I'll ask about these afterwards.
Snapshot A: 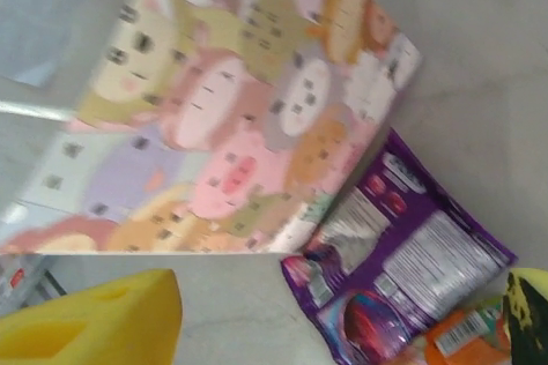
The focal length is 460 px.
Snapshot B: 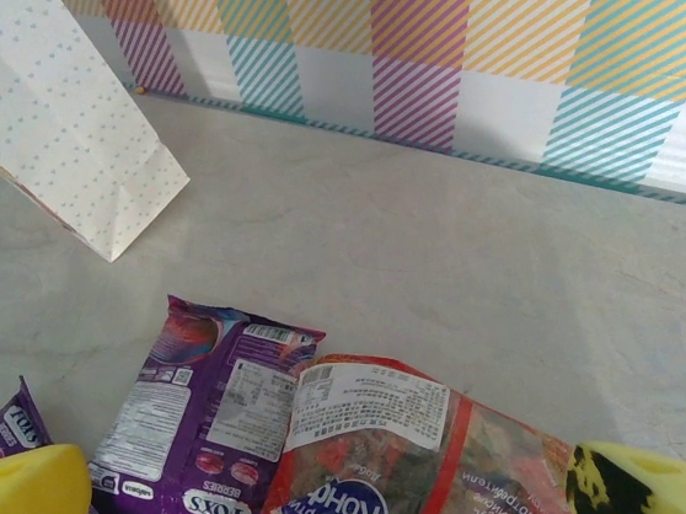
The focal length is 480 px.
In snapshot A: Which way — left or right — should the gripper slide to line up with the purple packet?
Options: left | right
right
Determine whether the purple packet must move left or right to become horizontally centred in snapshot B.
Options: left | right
right
